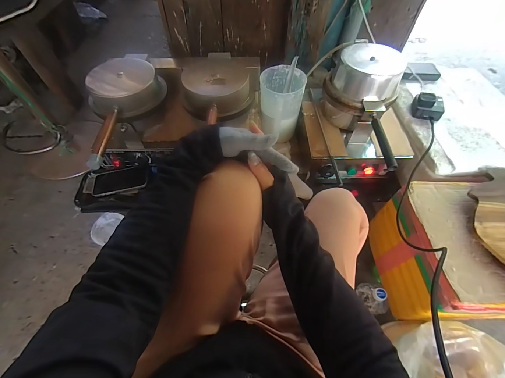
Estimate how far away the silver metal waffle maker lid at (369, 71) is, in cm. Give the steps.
Opposite edges: (332, 75), (402, 75)
Physical size parallel to the image plane ≈ 18.2 cm
Apparent size = 402 - 332 = 70 px
Focal length ≈ 240 px
Depth = focal length × physical size / apparent size = 240 × 18.2 / 70 = 62.4 cm
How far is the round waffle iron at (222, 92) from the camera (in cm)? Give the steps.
Opposite edges: (182, 94), (254, 95)
Physical size parallel to the image plane ≈ 19.4 cm
Apparent size = √((254 - 182)² + (95 - 94)²) = 72 px
Depth = focal length × physical size / apparent size = 240 × 19.4 / 72 = 64.7 cm
